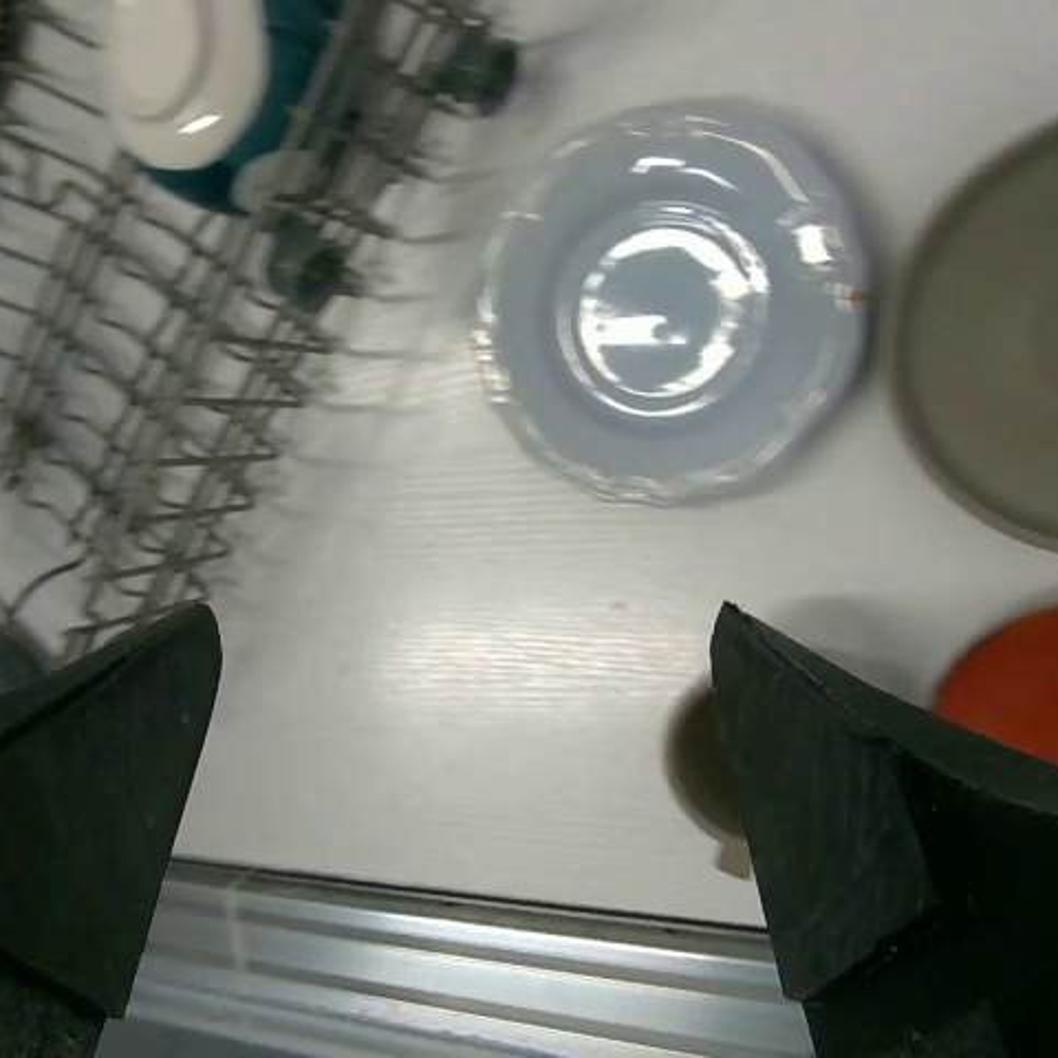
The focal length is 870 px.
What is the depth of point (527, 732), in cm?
39.1
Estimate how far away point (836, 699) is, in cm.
10.0
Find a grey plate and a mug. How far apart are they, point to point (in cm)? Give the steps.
Grey plate: at (1034, 331), depth ≈ 28.9 cm
Mug: at (206, 76), depth ≈ 33.6 cm
Difference across the image ≈ 31.5 cm
Depth difference = 33.6 - 28.9 = 4.7 cm
Straight-line distance = sqrt(difference across the image^2 + depth difference^2) = sqrt(31.5^2 + 4.7^2) = 31.8 cm
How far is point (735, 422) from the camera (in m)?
0.33
